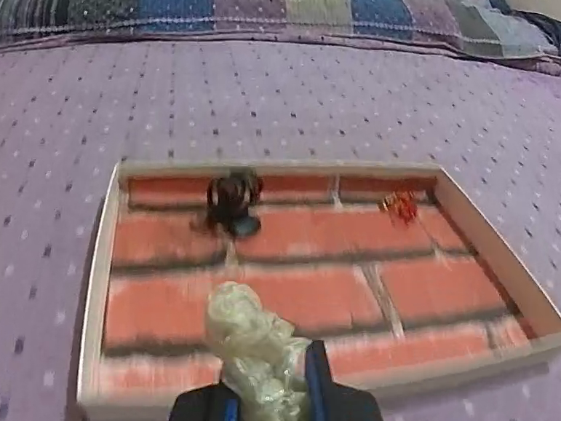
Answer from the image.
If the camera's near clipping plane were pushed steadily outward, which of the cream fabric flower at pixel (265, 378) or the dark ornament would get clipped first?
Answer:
The cream fabric flower
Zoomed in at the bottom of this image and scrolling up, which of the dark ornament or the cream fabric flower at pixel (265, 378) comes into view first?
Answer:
The cream fabric flower
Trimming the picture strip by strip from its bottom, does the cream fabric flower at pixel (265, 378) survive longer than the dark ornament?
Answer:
No
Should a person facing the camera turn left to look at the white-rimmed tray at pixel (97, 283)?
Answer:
No
